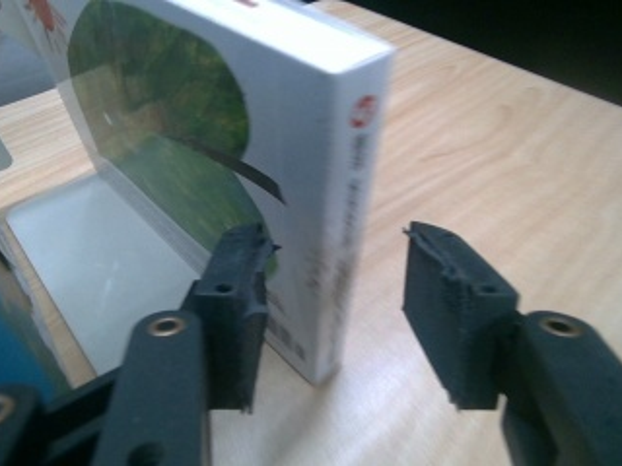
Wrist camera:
Prompt: Which one's further back, point <523, 117> or point <477, 303>?
A. point <477, 303> B. point <523, 117>
Response: B

Prompt: depth of point <619, 336>
A. 0.867 m B. 0.408 m C. 0.192 m D. 1.844 m
Response: C

Prompt: Which has the larger depth value, point <572, 253> or point <247, 107>?
A. point <572, 253> B. point <247, 107>
Response: A

Prompt: I'd like the distance from the camera to point <296, 266>.
A. 0.030 m B. 0.016 m C. 0.108 m D. 0.057 m
Response: C

Prompt: Depth reading at point <434, 119>?
A. 0.304 m B. 0.573 m
Response: A

Prompt: Let me check the distance from point <619, 336> to point <477, 303>.
A. 0.163 m B. 0.114 m
Response: A

Prompt: If you stretched a string from point <296, 266> straight to point <434, 119>, how long would it be?
A. 0.234 m B. 0.443 m
Response: A

